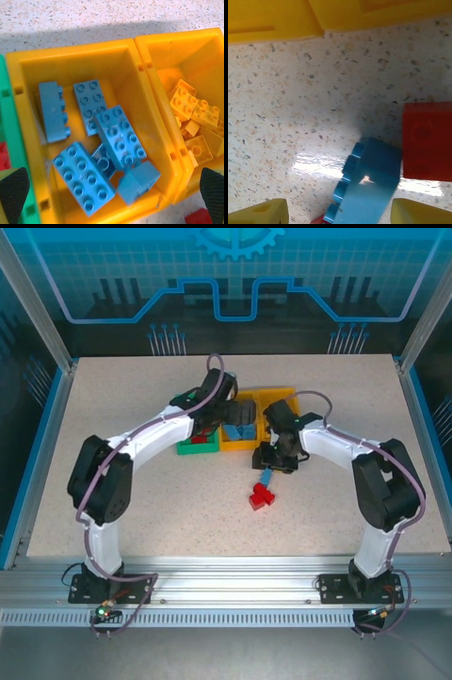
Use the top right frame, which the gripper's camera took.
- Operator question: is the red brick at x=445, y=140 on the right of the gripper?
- yes
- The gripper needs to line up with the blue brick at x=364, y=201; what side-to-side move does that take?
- 1.1 centimetres right, more or less.
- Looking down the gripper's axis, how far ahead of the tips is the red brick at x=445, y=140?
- 0.6 centimetres more.
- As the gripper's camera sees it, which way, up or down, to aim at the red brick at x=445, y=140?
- Up, in its own frame.
